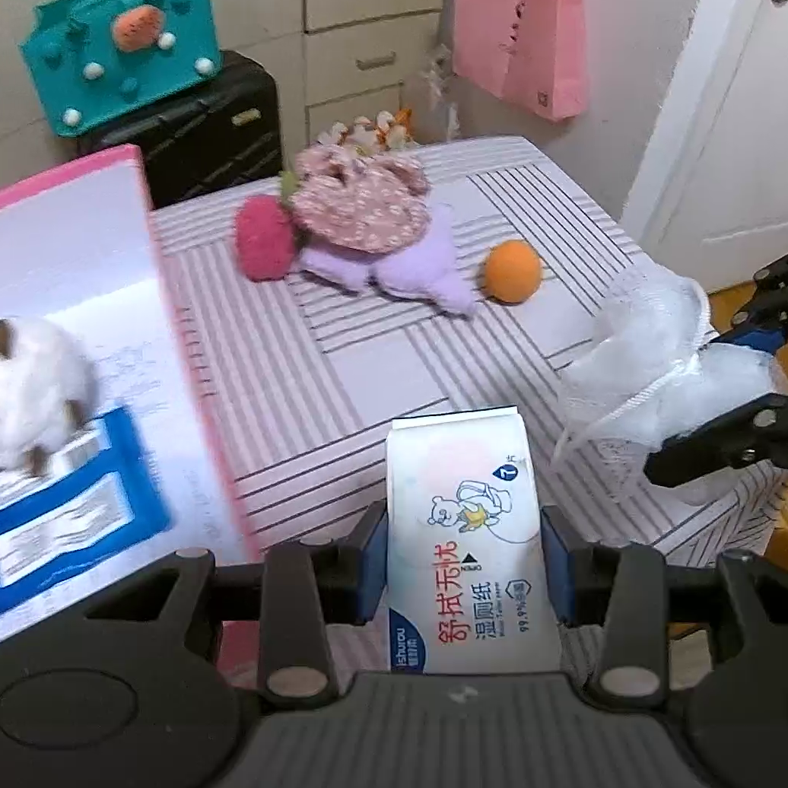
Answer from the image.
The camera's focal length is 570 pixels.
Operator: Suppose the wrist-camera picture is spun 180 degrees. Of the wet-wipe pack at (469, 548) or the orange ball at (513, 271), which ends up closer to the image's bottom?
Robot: the orange ball
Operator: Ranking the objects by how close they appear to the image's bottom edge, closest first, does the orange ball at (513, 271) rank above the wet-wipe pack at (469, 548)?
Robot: no
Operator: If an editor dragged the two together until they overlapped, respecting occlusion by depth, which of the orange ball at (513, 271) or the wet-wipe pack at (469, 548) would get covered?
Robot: the orange ball
